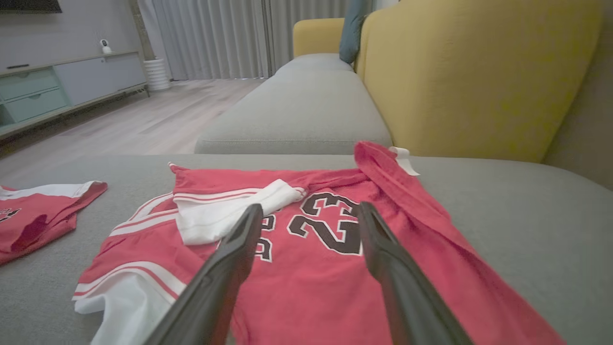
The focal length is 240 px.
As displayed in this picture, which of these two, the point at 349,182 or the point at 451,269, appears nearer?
the point at 451,269

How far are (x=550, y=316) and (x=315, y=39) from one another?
9.292ft

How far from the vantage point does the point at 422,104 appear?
19.93 inches

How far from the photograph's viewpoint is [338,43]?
239.0cm

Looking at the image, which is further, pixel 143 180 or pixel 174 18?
pixel 174 18

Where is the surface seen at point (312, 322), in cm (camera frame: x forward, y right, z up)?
(17.6, 0.4, -9.8)

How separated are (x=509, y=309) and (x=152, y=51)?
155.47 inches

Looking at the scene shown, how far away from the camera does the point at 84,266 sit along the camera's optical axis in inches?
9.21

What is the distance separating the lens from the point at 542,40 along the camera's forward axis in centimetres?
38.6

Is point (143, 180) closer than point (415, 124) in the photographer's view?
Yes

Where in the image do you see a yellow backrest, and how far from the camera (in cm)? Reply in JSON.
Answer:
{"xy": [479, 72], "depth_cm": 42.7}

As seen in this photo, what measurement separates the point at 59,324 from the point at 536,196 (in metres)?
0.547

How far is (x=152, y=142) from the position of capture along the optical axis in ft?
5.043

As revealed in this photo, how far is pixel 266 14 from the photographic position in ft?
10.160

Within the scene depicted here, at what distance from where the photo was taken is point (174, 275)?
8.25 inches

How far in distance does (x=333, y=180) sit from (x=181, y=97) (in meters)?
2.914

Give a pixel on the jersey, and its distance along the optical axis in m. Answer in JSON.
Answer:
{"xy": [307, 287], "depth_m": 0.197}

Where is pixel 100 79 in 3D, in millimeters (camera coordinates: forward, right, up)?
(2118, -1916, 1047)

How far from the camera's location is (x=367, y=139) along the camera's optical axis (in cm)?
60.0
